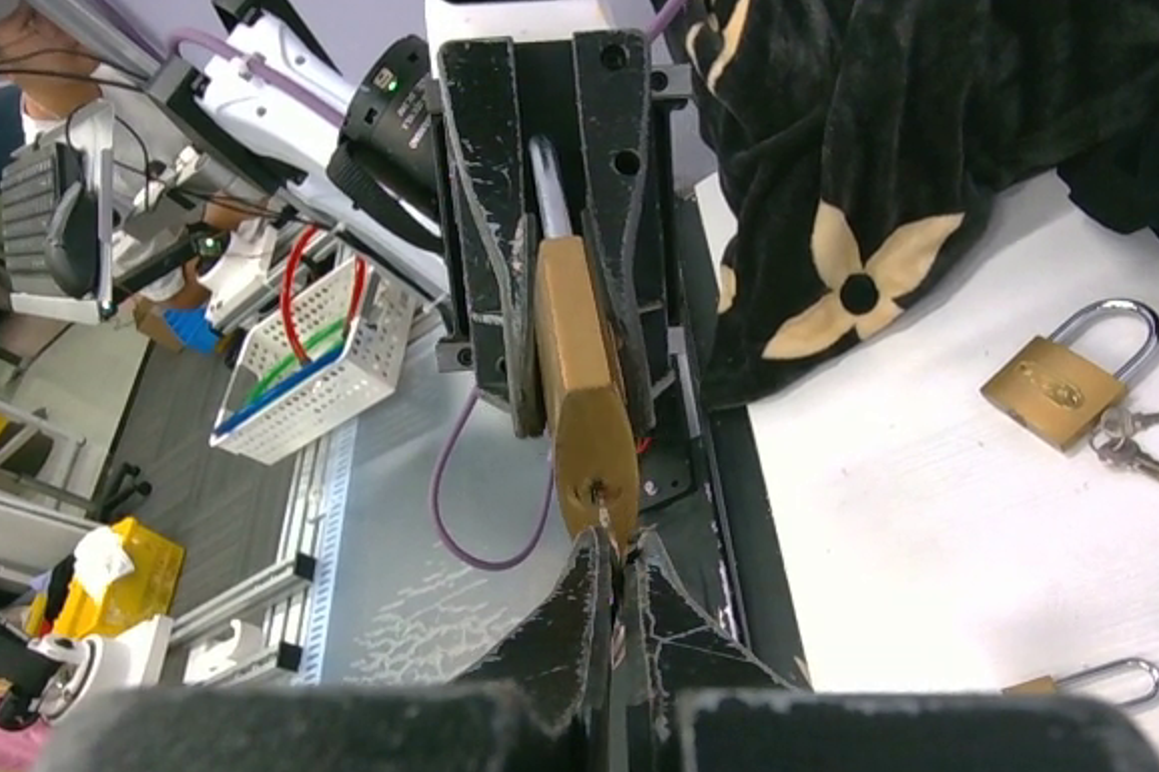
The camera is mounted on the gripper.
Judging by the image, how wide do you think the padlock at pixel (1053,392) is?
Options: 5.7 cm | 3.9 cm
5.7 cm
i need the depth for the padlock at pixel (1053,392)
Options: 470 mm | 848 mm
470 mm
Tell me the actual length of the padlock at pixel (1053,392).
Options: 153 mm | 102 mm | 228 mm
102 mm
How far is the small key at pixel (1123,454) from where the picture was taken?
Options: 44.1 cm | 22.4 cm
44.1 cm
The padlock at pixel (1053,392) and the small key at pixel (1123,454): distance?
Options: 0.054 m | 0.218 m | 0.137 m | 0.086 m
0.054 m
